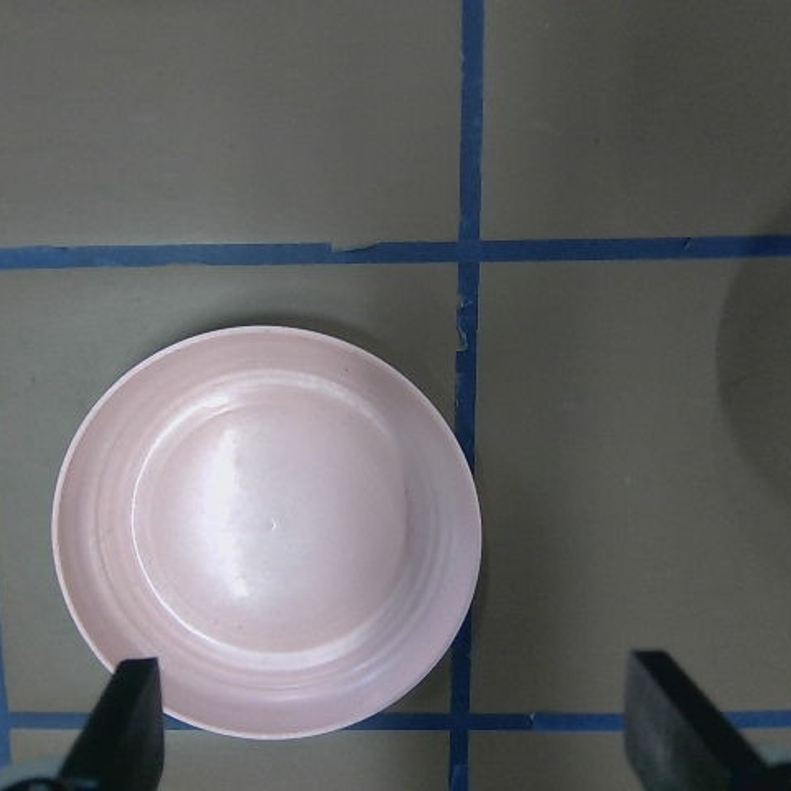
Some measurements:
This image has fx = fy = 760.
What's the left-right separation from the fingertips to the pink plate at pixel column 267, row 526? Tell me briefly. Should be 1.8 inches to the left.
Teleop check — nudging the hand 20 inches forward, would it still be short of the pink plate? Answer yes or no. no
